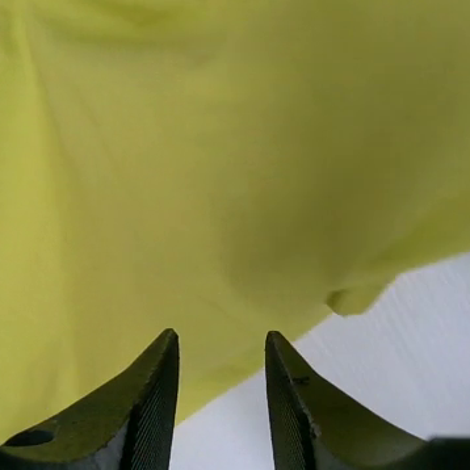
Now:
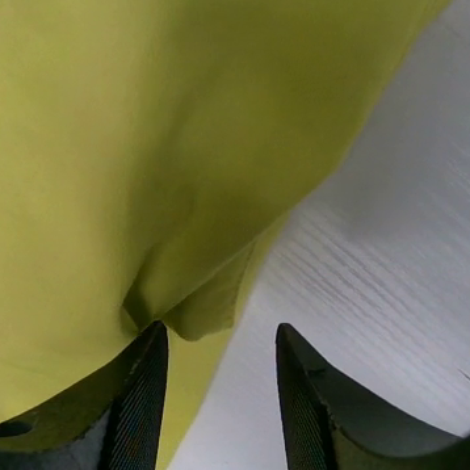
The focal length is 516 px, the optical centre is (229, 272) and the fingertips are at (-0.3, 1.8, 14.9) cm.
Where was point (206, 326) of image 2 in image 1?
[354, 306]
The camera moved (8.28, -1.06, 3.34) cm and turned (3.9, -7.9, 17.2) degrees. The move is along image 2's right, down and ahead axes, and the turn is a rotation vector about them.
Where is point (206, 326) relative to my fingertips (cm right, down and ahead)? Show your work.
Match in image 1: (354, 306)
Lens distortion: small
Without the rotation = (354, 306) rotated by (-3.9, 7.9, -17.2) degrees = (442, 292)
Parallax in x = 442 − 206 = 236 px
Pixels from centre = 442 − 229 = 213 px
Depth = (focal length × move right − pixels from centre × move ahead) / parallax = (516 × 8.28 − 213 × 3.34) / 236 = (4272.48 − 711.42) / 236 = 3561.06 / 236 = 15.1 cm
Right of the camera = (x − centre x) × depth / focal length = (206 − 229) × 15.1 / 516 = -0.7 cm
Down from the camera = (y − centre y) × depth / focal length = (326 − 272) × 15.1 / 516 = 1.6 cm
From the fingertips = (right, down, depth) − fingertips = (-0.7, 1.6, 15.1) − (-0.3, 1.8, 14.9) = (-0.4, -0.2, 0.2) cm
Would closing now pinch that exact spot? yes
